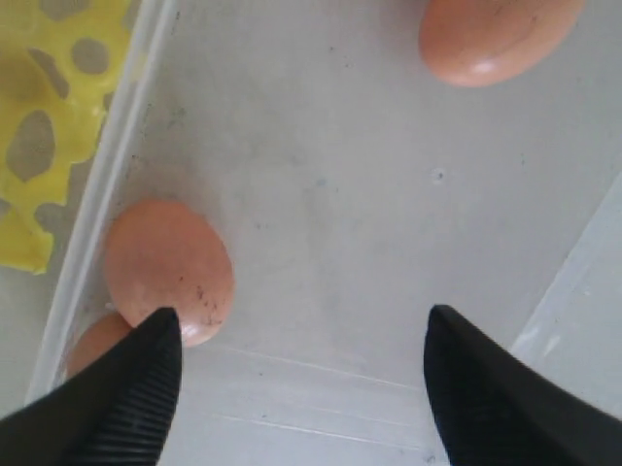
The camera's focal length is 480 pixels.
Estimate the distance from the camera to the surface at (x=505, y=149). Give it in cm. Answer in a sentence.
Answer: It's roughly 22.1 centimeters from the lens.
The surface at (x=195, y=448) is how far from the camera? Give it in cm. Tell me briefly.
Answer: About 24.6 centimeters from the camera.
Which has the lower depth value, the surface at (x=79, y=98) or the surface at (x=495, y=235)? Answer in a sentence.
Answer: The surface at (x=79, y=98) is the nearer one.
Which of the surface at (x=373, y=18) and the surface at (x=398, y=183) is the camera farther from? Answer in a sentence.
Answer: The surface at (x=398, y=183) is the more distant one.
